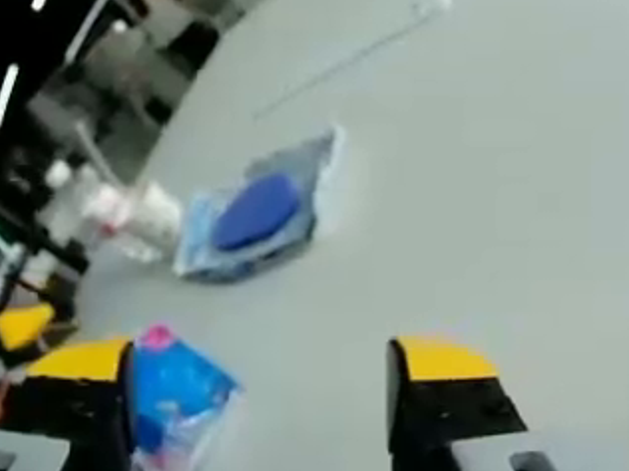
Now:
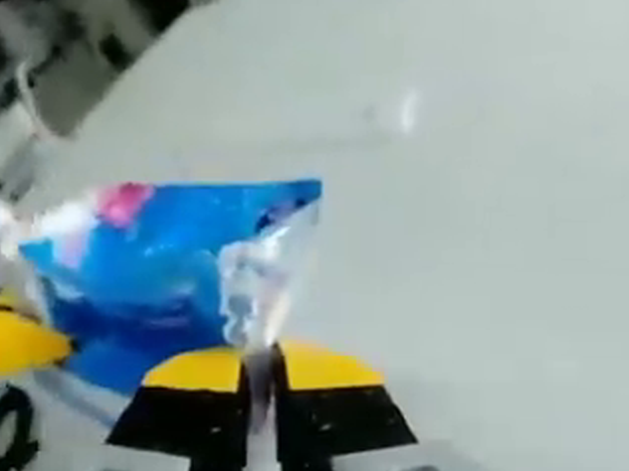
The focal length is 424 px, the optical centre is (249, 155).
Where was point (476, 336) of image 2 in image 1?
[560, 82]
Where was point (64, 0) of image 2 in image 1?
[97, 80]
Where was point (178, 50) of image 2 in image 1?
[231, 54]
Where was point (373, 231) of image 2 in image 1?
[449, 66]
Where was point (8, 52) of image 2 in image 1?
[56, 138]
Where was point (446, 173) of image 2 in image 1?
[490, 11]
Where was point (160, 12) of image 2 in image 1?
[195, 60]
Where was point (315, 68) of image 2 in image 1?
[360, 6]
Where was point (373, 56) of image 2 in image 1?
out of view
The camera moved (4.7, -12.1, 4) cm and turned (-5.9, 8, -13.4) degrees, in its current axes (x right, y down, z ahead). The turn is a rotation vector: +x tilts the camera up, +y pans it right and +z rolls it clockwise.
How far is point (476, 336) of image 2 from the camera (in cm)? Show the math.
Same point in image 1: (560, 82)
Lens distortion: too large to triangulate
Estimated depth ≈ 18.6 cm
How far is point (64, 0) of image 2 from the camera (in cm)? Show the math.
Same point in image 1: (97, 80)
Lens distortion: too large to triangulate
Estimated depth ≈ 408.1 cm
